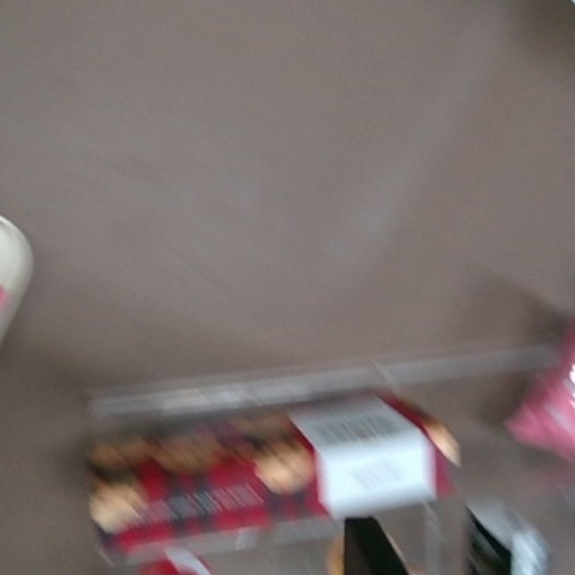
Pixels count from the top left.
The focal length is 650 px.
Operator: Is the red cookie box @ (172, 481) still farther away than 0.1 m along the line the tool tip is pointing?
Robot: Yes
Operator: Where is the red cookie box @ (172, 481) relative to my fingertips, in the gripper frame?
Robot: 0.009 m left; 0.089 m down; 0.236 m forward
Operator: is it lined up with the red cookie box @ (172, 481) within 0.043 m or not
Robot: No
